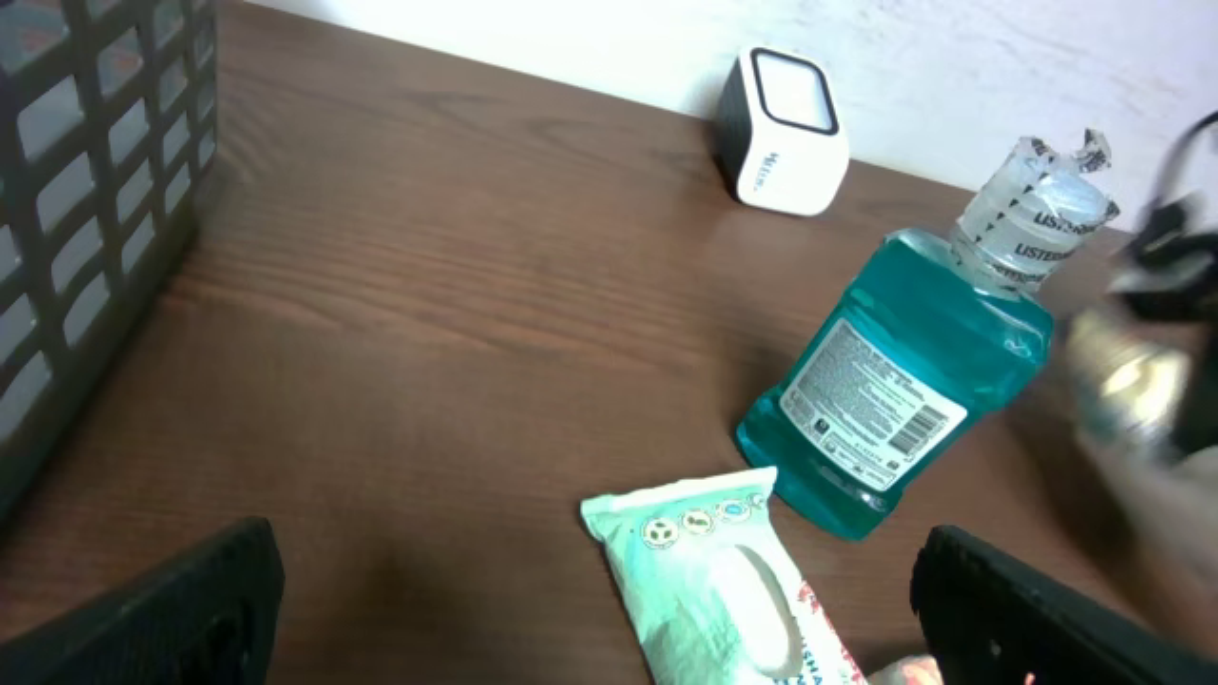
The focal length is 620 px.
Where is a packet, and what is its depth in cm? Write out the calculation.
Location: (729, 619)
Edges: (636, 630), (792, 564)
Apparent span = √((792 − 636)² + (630 − 564)²) = 169 px
Real span ≈ 6.1 cm
Depth = focal length × real span ÷ apparent span = 620 × 6.1 ÷ 169 = 22.4 cm
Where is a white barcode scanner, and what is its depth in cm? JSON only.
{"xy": [781, 134], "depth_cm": 45.6}
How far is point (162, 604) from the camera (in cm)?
6.9
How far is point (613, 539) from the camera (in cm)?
23.7
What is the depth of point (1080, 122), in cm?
64.0
